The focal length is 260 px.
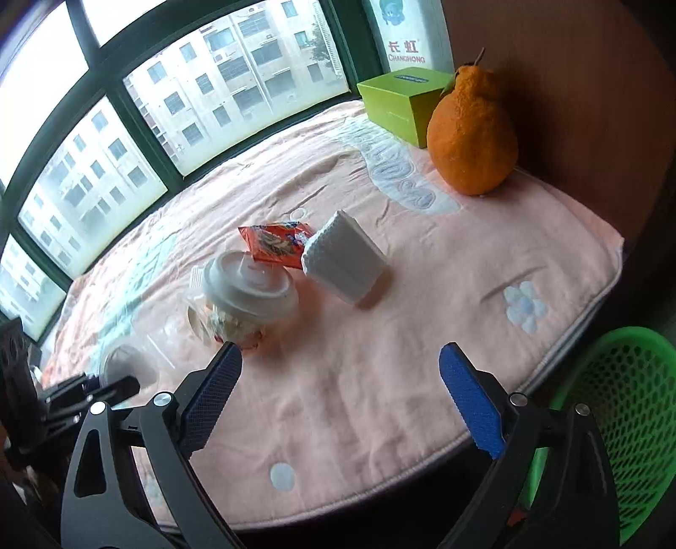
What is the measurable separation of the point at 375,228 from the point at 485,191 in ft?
0.440

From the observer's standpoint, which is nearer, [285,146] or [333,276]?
[333,276]

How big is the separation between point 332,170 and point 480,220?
0.240 m

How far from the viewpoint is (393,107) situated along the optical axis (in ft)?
1.151

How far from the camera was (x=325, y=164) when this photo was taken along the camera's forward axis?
1.294 ft

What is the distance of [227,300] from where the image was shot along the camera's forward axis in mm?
189

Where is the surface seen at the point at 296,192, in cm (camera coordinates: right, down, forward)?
(-6.6, -12.2, 37.8)

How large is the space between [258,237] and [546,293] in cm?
27.1

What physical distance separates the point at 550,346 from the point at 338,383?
171 mm

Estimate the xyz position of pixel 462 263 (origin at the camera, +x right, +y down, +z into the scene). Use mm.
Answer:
(110, -9, 217)

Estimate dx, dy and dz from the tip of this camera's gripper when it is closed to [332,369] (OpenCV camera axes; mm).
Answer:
(-7, 40, 68)

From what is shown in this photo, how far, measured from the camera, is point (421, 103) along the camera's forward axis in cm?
29.8

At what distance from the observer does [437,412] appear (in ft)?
0.493

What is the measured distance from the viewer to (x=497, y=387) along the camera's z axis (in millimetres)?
74

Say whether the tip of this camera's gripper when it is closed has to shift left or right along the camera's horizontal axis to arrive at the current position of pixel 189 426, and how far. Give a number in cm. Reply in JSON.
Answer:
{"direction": "left", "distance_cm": 4.9}

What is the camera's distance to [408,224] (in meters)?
0.268

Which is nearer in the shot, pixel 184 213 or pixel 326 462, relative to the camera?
pixel 326 462

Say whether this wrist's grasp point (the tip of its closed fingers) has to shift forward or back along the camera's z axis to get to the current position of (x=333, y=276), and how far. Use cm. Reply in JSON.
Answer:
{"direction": "forward", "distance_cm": 7.8}

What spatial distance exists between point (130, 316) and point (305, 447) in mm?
387

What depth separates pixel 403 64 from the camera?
2.323 ft

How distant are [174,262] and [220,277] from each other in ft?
0.882

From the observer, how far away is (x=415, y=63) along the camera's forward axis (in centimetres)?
67.0

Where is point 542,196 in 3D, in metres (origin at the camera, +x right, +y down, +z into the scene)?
(0.223, -0.085, 0.214)

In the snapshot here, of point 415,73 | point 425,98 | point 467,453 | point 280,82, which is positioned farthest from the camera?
point 280,82

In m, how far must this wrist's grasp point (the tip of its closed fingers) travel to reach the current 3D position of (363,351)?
0.076

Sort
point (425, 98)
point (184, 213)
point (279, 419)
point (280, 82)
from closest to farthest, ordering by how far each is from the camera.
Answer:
point (279, 419) < point (425, 98) < point (184, 213) < point (280, 82)

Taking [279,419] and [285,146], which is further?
[285,146]
